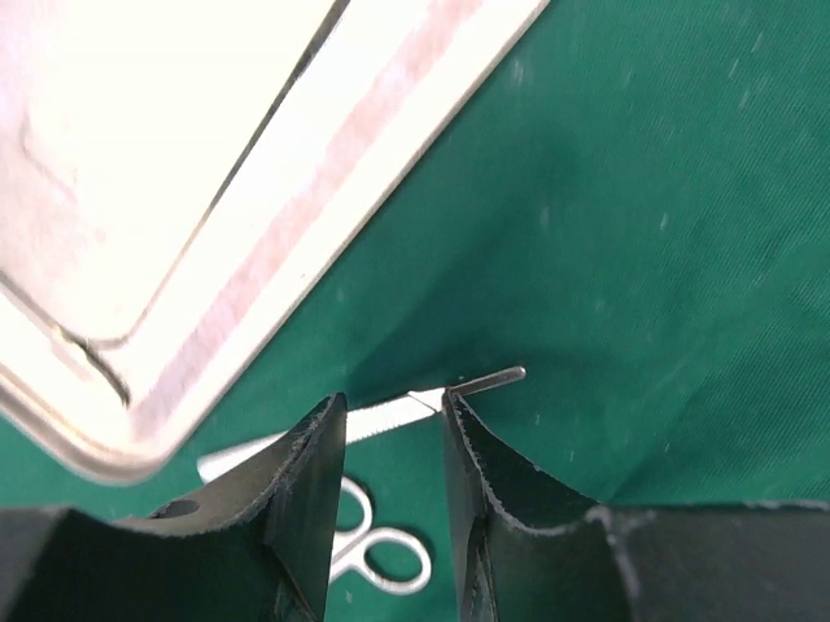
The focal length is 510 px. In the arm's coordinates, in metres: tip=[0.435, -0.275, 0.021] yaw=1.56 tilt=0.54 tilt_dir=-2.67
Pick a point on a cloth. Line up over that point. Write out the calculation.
Cloth: at (612, 227)
Going straight down, the gripper lands at: (400, 390)
Error right in the picture ≈ 0.053 m
Error up in the picture ≈ 0.053 m
Picture right, in the arm's axes = (cos(yaw), sin(yaw)) = (cos(1.56), sin(1.56)) = (0.011, 1.000)
Picture up, in the arm's axes = (-sin(yaw), cos(yaw)) = (-1.000, 0.011)
Move = error right · picture right + error up · picture up = 0.053 · (0.011, 1.000) + 0.053 · (-1.000, 0.011) = (-0.052, 0.054) m
Target = tip + move = (0.435, -0.275) + (-0.052, 0.054) = (0.383, -0.221) m
Distance to move = √((-0.052)² + 0.054²) = 0.075 m
Lined up already (within 0.02 m)? 0.075 ≥ 0.02, so no
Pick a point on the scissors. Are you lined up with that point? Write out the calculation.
Scissors: at (353, 543)
Going straight down, the gripper lands at: (400, 390)
Error right in the picture ≈ -0.018 m
Error up in the picture ≈ -0.065 m
Picture right, in the arm's axes = (cos(yaw), sin(yaw)) = (cos(1.56), sin(1.56)) = (0.011, 1.000)
Picture up, in the arm's axes = (-sin(yaw), cos(yaw)) = (-1.000, 0.011)
Move = error right · picture right + error up · picture up = -0.018 · (0.011, 1.000) + (-0.065) · (-1.000, 0.011) = (0.065, -0.019) m
Target = tip + move = (0.435, -0.275) + (0.065, -0.019) = (0.500, -0.294) m
Distance to move = √(0.065² + (-0.019)²) = 0.068 m
Lined up (within 0.02 m)? 0.068 ≥ 0.02, so no
